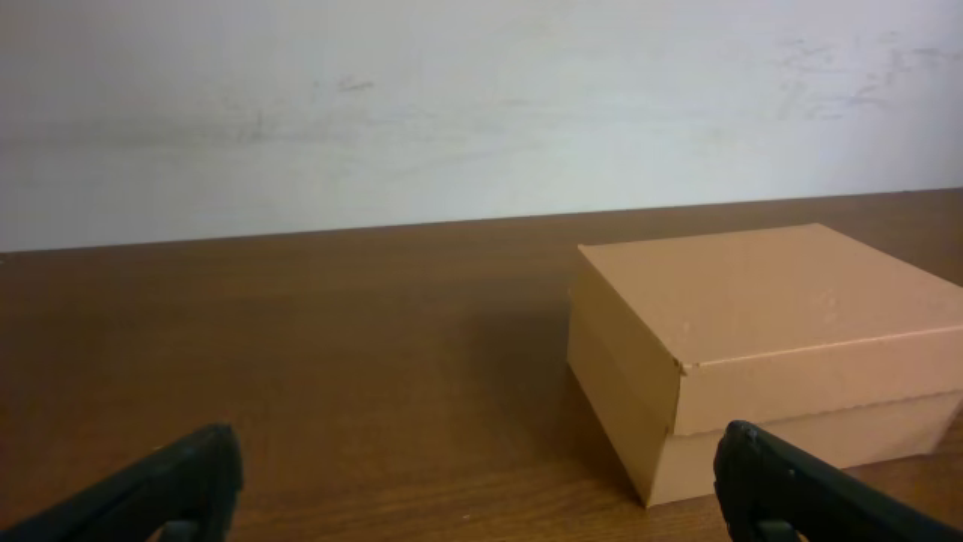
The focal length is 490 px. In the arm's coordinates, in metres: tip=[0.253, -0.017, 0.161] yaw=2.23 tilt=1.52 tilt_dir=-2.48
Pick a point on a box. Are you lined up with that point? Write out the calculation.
Box: pixel (777, 328)
Where the gripper would land, going straight down: below the image
Offset right in the image ≈ 0.150 m
Offset up in the image ≈ 0.136 m
Image right, in the arm's axes = (cos(yaw), sin(yaw)) = (cos(2.23), sin(2.23)) = (-0.612, 0.790)
Image up, in the arm's axes = (-sin(yaw), cos(yaw)) = (-0.790, -0.612)
Move = offset right × image right + offset up × image up = 0.150 × (-0.612, 0.790) + 0.136 × (-0.790, -0.612) = (-0.199, 0.035) m
Target = tip + move = (0.253, -0.017) + (-0.199, 0.035) = (0.054, 0.018) m
Distance to move = √((-0.199)² + 0.035²) = 0.202 m
Lined up (within 0.02 m)? 0.202 ≥ 0.02, so no
